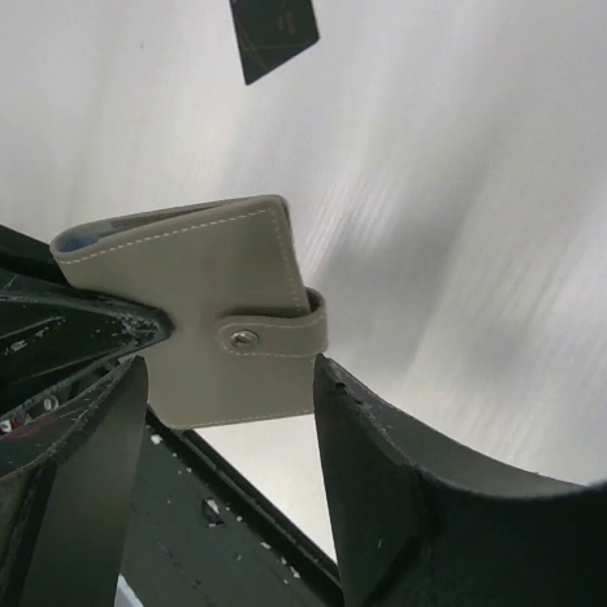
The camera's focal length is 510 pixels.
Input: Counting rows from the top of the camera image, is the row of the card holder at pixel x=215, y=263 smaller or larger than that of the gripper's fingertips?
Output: smaller
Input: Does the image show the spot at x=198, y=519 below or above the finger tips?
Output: below
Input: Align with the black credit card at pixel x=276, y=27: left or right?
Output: right
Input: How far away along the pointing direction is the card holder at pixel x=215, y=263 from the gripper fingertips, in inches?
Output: 1.3 in
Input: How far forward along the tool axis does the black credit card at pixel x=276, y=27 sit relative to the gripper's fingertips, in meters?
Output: 0.227 m
